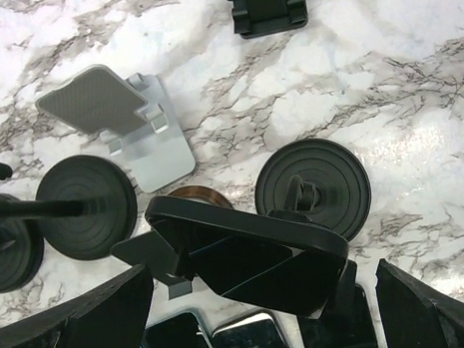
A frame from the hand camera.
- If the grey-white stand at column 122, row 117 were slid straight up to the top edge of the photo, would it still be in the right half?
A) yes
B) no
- B)
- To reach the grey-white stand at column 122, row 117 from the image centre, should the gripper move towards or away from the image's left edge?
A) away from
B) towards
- B)
